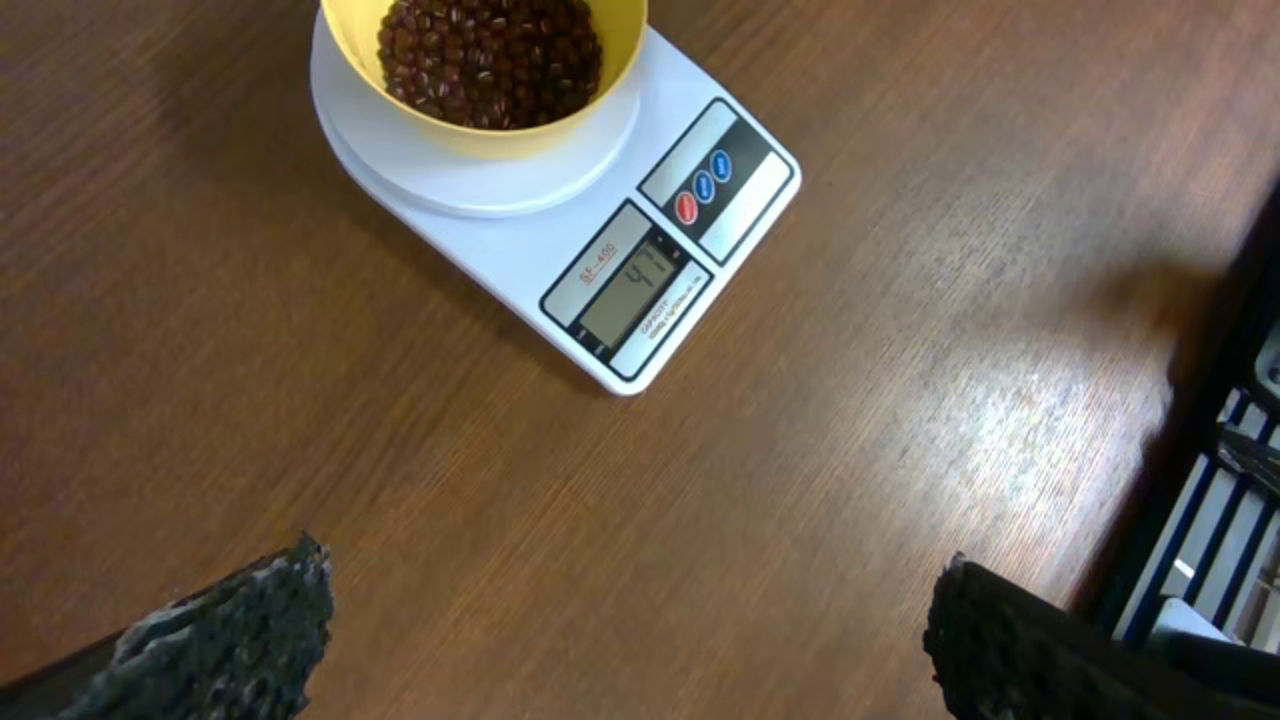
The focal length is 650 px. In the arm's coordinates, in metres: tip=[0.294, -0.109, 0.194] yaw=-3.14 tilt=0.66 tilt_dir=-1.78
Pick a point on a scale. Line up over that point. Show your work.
Scale: at (607, 231)
Where the gripper would land: (564, 516)
Gap right in the picture ≈ 0.014 m
Gap up in the picture ≈ 0.129 m
Picture right, in the arm's axes = (cos(yaw), sin(yaw)) = (cos(-3.14), sin(-3.14)) = (-1.000, -0.002)
Picture up, in the arm's axes = (-sin(yaw), cos(yaw)) = (0.002, -1.000)
Move = gap right × picture right + gap up × picture up = 0.014 × (-1.000, -0.002) + 0.129 × (0.002, -1.000) = (-0.014, -0.129) m
New position = tip + move = (0.294, -0.109) + (-0.014, -0.129) = (0.280, -0.238) m
Distance to move = √((-0.014)² + (-0.129)²) = 0.130 m
Already lined up (within 0.02 m)? 0.130 ≥ 0.02, so no
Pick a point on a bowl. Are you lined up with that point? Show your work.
Bowl: at (477, 143)
Where the gripper would land: (564, 516)
Gap right in the picture ≈ -0.041 m
Gap up in the picture ≈ 0.140 m
Picture right, in the arm's axes = (cos(yaw), sin(yaw)) = (cos(-3.14), sin(-3.14)) = (-1.000, -0.002)
Picture up, in the arm's axes = (-sin(yaw), cos(yaw)) = (0.002, -1.000)
Move = gap right × picture right + gap up × picture up = -0.041 × (-1.000, -0.002) + 0.140 × (0.002, -1.000) = (0.041, -0.140) m
New position = tip + move = (0.294, -0.109) + (0.041, -0.140) = (0.335, -0.249) m
Distance to move = √(0.041² + (-0.140)²) = 0.146 m
Lined up (within 0.02 m)? 0.146 ≥ 0.02, so no
